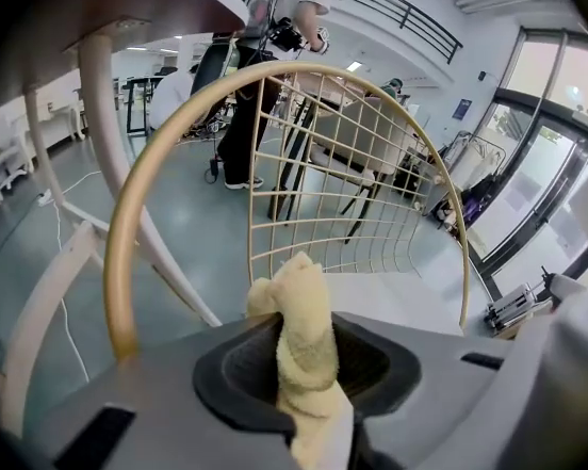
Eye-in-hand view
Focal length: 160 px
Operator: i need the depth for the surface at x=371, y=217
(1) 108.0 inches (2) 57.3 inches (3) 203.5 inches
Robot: 2
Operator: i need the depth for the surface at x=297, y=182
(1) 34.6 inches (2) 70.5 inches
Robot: 1
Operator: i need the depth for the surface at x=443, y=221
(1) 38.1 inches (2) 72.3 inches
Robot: 2
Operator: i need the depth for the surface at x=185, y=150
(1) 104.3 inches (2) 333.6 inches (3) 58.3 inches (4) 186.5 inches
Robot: 3
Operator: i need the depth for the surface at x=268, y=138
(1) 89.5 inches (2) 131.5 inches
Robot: 1
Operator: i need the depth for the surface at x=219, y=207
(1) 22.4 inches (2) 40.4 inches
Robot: 2
